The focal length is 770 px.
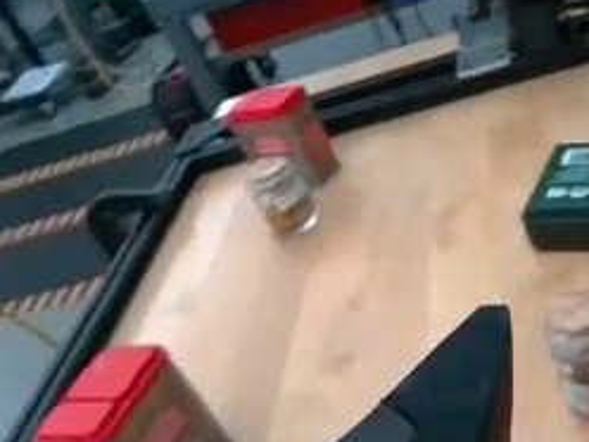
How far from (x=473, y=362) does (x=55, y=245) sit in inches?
120.68

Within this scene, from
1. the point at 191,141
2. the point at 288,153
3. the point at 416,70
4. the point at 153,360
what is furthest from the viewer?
the point at 191,141

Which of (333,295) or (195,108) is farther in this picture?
(195,108)

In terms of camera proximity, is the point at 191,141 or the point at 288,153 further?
the point at 191,141

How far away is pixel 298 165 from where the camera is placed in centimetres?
65.1

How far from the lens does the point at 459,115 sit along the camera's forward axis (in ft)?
2.233

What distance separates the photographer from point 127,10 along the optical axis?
4.777 meters

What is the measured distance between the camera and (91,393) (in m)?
0.417

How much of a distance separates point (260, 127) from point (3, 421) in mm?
1822

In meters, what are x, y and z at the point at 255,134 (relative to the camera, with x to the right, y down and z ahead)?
(-0.029, -0.073, 0.674)

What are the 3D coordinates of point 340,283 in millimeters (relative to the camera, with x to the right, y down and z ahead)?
(34, 44, 546)

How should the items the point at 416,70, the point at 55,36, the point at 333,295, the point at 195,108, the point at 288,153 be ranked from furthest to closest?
the point at 55,36 → the point at 195,108 → the point at 416,70 → the point at 288,153 → the point at 333,295

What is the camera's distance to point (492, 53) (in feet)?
2.332

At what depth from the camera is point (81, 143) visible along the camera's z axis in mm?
3859

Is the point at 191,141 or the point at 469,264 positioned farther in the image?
the point at 191,141

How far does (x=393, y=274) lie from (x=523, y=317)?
0.116 meters

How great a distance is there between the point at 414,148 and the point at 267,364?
250 millimetres

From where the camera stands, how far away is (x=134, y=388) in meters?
0.412

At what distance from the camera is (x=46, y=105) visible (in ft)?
14.791

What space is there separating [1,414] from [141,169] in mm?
1282

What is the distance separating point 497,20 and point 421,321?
1.334ft

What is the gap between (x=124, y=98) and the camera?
419.0 cm

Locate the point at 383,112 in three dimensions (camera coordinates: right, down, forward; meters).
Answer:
(0.086, -0.103, 0.735)
